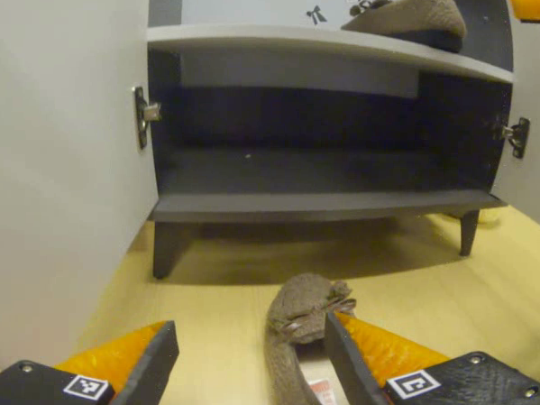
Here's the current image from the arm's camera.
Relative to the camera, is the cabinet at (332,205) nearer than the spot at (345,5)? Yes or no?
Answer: Yes.
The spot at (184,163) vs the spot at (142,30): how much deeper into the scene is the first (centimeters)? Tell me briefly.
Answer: Roughly 19.3 cm.
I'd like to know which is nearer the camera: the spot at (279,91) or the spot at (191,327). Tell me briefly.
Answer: The spot at (191,327) is closest.
